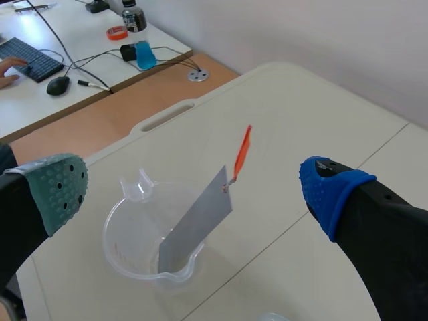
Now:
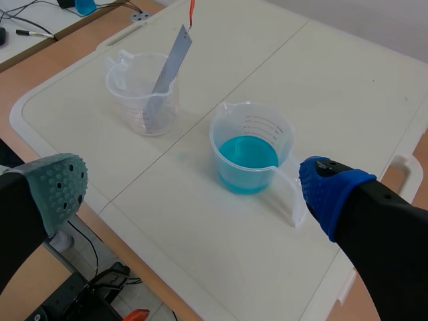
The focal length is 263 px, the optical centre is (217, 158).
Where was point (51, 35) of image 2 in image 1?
[108, 87]
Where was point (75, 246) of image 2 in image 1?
hidden
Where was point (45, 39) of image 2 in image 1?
[101, 91]
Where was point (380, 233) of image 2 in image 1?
on the gripper
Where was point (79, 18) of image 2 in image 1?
[138, 72]
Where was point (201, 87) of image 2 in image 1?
[246, 215]
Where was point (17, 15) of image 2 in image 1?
[83, 66]
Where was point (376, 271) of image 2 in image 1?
on the gripper
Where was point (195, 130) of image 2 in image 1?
[226, 291]
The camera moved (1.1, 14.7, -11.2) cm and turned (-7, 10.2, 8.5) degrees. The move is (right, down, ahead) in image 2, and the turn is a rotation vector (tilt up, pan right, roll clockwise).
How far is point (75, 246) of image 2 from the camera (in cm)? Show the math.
In image 1: hidden, so can't triangulate
Estimated depth ≈ 121.5 cm
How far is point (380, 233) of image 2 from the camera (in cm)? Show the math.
In image 1: it moves with the camera, so can't triangulate
Estimated depth ≈ 7.3 cm
